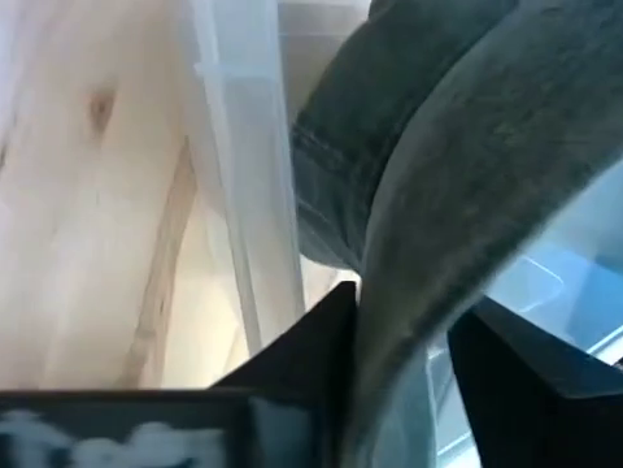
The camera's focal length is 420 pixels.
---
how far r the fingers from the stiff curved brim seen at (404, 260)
2.7 cm
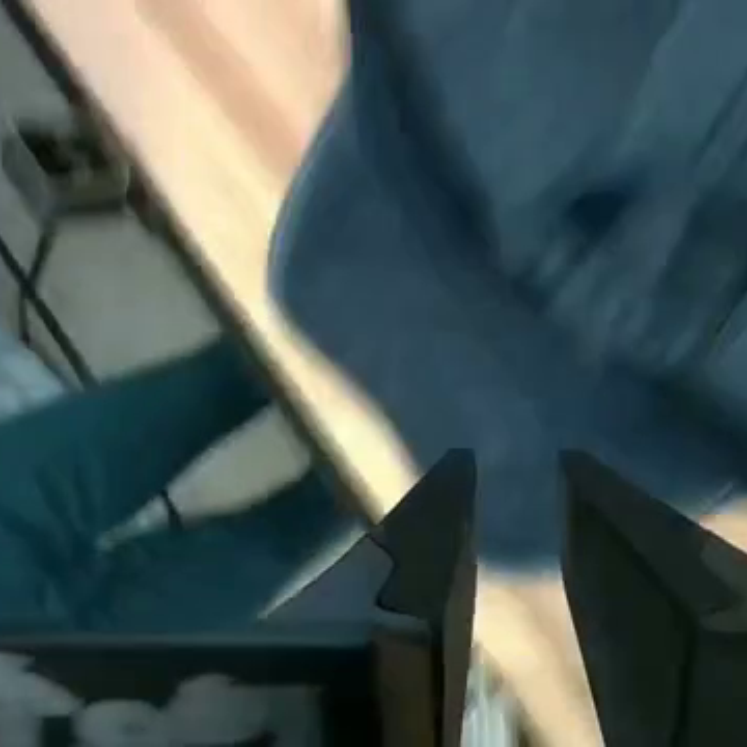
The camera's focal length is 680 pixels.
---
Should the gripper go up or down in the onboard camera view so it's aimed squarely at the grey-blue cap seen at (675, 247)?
up
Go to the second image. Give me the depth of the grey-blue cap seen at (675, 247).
21.1 cm
